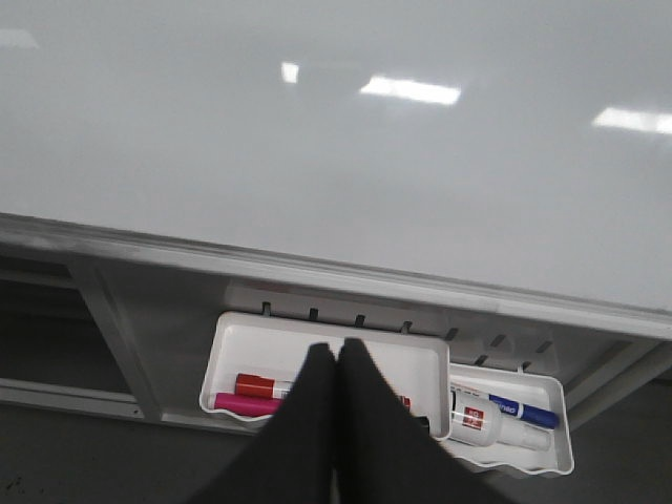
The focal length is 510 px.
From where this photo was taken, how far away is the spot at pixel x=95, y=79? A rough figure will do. 0.27 meters.
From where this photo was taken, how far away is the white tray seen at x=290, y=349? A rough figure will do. 0.43 meters.
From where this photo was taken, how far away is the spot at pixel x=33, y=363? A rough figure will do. 1.05 meters.
